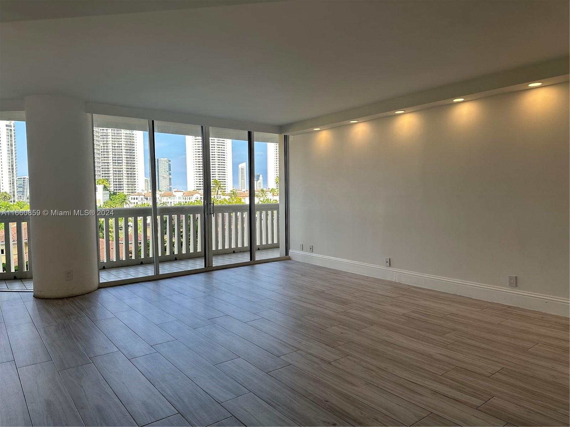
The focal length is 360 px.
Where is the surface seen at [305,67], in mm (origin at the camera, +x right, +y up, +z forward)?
(191, 1387, 3404)

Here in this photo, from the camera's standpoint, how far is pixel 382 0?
221 cm

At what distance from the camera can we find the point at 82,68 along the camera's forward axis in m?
3.38

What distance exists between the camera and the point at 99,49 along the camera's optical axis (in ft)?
9.52

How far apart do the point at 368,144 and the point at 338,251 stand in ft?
5.82

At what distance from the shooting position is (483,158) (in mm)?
4086

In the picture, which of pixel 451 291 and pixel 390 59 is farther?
pixel 451 291

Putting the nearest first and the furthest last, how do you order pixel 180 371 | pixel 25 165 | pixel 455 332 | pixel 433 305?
pixel 180 371
pixel 455 332
pixel 433 305
pixel 25 165

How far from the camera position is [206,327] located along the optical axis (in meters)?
3.35

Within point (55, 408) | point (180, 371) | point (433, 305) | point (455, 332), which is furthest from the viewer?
point (433, 305)

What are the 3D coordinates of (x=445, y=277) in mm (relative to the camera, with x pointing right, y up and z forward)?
(2004, -805, 4492)

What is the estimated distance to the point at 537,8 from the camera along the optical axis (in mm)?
2357

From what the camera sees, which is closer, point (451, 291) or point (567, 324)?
point (567, 324)

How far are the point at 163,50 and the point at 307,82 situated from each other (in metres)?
1.57

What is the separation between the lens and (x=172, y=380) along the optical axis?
7.87ft

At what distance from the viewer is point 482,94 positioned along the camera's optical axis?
3.94 meters

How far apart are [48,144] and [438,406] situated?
4843 millimetres

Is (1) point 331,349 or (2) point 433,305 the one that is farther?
(2) point 433,305

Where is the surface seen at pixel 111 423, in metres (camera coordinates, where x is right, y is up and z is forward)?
(-0.94, -1.14, 1.95)

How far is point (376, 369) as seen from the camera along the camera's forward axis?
2.52 metres

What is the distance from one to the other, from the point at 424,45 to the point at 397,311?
254 cm

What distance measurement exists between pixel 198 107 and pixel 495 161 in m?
3.81

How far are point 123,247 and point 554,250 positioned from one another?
17.8 feet
